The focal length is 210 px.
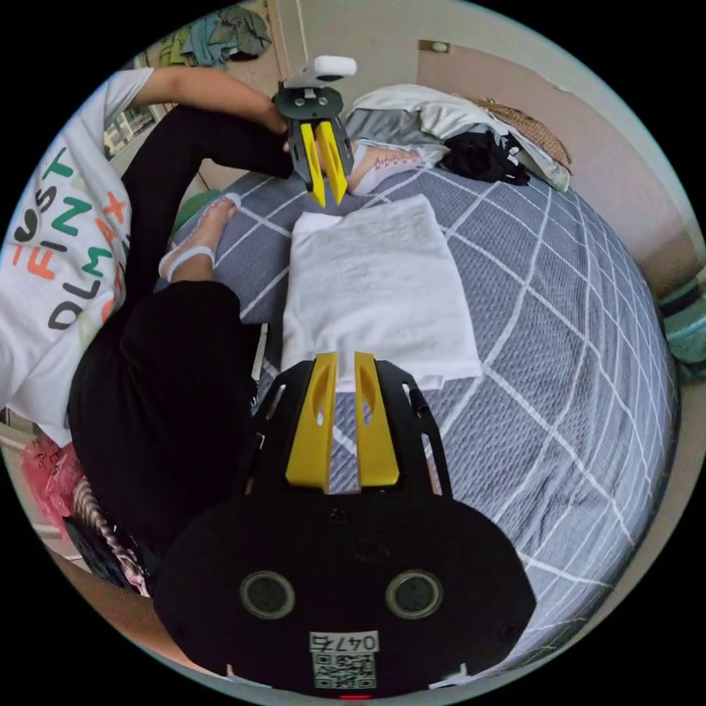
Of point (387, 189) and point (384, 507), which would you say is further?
point (387, 189)

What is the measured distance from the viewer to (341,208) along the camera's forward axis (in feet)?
1.317

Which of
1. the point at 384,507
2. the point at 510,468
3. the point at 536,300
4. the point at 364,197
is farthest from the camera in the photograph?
the point at 364,197

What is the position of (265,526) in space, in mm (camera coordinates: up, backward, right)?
(-44, -41, -24)

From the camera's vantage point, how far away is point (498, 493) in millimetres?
240

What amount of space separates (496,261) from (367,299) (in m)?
0.299

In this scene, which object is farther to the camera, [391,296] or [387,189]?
[387,189]

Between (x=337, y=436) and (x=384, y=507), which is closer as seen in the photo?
(x=384, y=507)

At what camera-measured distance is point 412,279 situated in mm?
301

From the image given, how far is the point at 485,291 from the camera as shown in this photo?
1.058 ft

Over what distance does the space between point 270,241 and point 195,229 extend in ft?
0.691

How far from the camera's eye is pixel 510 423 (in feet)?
0.883

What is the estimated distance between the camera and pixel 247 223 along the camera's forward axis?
415mm

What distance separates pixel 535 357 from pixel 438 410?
0.709 feet

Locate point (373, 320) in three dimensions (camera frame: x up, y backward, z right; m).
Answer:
(0.053, -0.288, 0.026)

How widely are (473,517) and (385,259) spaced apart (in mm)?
343

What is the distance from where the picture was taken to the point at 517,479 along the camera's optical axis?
9.53 inches

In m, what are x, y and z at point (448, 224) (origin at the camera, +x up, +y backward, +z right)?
(0.291, -0.370, 0.205)

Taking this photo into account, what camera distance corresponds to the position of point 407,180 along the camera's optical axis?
428 mm

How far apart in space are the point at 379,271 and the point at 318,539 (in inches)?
13.04

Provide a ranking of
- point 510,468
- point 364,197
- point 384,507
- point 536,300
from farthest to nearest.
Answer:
point 364,197 > point 536,300 > point 510,468 > point 384,507

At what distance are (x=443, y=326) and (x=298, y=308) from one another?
0.687 feet

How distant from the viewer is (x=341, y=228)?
0.342m
